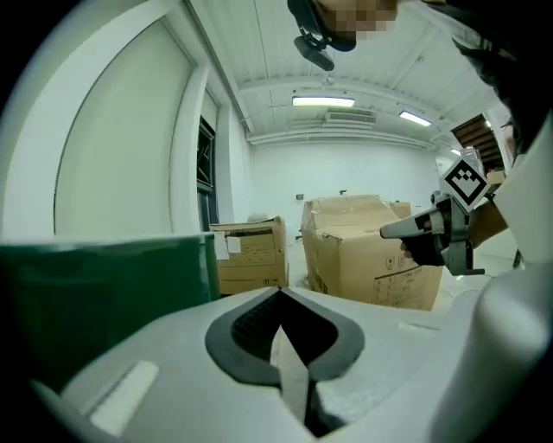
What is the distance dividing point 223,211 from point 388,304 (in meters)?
1.731

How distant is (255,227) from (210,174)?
1.355 meters

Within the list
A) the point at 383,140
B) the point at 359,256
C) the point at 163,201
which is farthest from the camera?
the point at 383,140

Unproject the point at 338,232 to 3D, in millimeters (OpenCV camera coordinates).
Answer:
(235, 37, 478)

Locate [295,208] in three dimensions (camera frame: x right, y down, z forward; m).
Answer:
(0.393, -0.314, 2.914)

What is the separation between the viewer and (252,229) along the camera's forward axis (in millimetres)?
708

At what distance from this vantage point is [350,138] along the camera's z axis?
2.764m

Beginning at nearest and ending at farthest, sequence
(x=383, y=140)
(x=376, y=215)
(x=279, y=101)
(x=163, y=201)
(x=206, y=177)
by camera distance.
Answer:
1. (x=376, y=215)
2. (x=163, y=201)
3. (x=206, y=177)
4. (x=279, y=101)
5. (x=383, y=140)

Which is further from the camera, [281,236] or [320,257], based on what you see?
[281,236]

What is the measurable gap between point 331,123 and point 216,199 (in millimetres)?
2802

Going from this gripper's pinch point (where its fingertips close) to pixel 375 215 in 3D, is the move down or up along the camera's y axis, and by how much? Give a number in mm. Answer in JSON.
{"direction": "up", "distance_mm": 100}

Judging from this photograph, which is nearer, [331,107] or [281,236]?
[281,236]

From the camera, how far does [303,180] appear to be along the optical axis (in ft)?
9.508

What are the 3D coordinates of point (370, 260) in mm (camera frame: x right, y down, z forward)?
(287, 118, 348)

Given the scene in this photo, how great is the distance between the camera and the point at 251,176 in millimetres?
2720

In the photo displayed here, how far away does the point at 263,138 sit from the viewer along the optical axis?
103.39 inches

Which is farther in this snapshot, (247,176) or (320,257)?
(247,176)

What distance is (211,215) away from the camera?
159.9 centimetres

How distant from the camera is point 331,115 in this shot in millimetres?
2148

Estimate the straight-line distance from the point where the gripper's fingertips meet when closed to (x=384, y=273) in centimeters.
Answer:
42.6

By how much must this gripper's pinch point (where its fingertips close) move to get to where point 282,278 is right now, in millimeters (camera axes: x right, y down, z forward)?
(23, 266, 610)

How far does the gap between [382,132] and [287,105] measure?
2.453m

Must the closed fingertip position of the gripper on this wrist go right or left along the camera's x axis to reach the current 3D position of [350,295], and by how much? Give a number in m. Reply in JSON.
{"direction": "right", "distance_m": 0.226}

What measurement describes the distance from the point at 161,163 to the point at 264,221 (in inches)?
35.55

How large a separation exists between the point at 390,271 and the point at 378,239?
126mm

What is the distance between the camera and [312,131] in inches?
97.94

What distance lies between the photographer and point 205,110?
126.8cm
